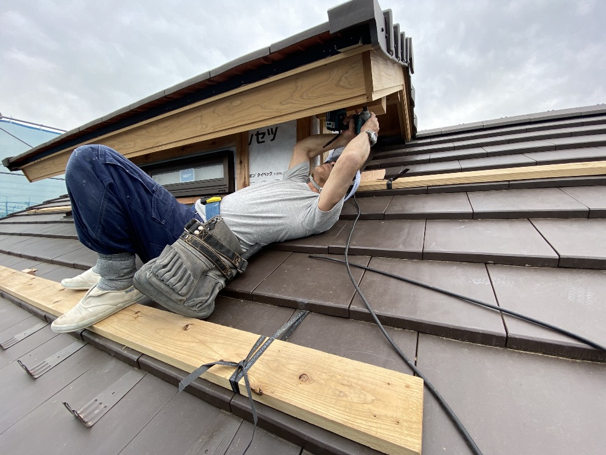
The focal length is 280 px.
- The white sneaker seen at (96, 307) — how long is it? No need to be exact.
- 0.27 metres
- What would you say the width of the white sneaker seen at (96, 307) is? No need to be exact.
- 0.09 metres
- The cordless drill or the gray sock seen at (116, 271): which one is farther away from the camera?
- the cordless drill
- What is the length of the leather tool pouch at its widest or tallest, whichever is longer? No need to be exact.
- 0.28 metres
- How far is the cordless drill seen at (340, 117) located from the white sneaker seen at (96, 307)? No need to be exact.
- 1.07 metres
